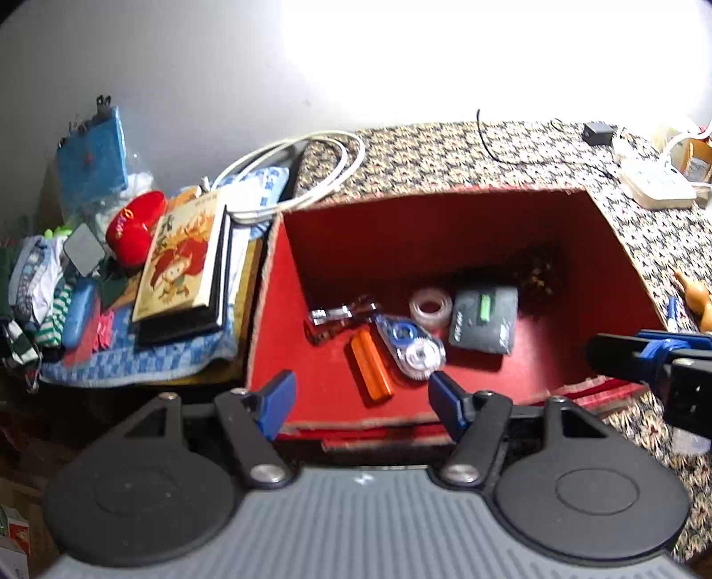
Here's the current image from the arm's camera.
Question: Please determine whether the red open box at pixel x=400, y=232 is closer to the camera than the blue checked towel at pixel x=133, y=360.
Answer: Yes.

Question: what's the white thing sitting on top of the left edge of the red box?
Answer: it's a coiled white cable.

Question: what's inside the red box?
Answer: an orange bar, a correction tape dispenser, a roll of tape, a dark grey case and a small clear and dark item

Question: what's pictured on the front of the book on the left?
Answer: it has a drawing of a red-haired character on a cream background.

